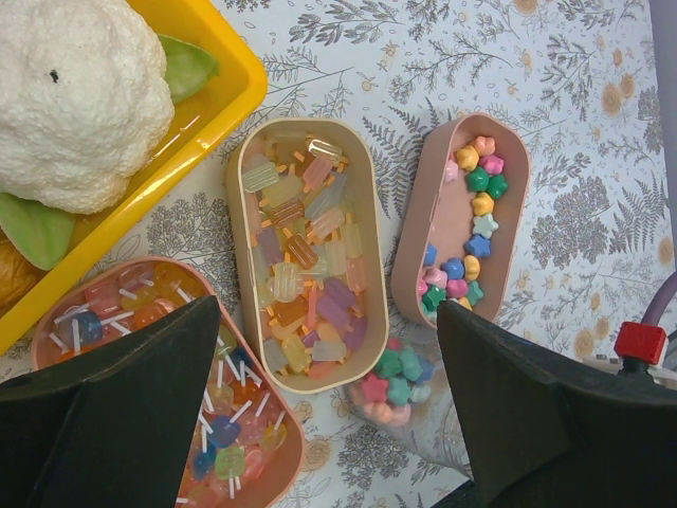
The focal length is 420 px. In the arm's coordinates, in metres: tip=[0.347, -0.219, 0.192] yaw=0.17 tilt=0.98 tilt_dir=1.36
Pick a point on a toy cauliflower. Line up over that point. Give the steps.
Toy cauliflower: pixel (88, 108)
Spot straight below the gripper: (214, 283)
Gap right in the image ~ -0.077 m
Gap up in the image ~ 0.084 m
Image right, in the arm's axes = (cos(yaw), sin(yaw)) = (cos(0.17), sin(0.17)) = (0.986, 0.169)
Image up, in the arm's axes = (-sin(yaw), cos(yaw)) = (-0.169, 0.986)
Move = gap right * image right + gap up * image up = -0.077 * (0.986, 0.169) + 0.084 * (-0.169, 0.986) = (-0.090, 0.070) m
Goal = tip + move = (0.347, -0.219) + (-0.090, 0.070) = (0.257, -0.149) m
Length of the move = sqrt((-0.090)**2 + 0.070**2) = 0.114 m
Already lined up (within 0.02 m)? 0.114 >= 0.02, so no
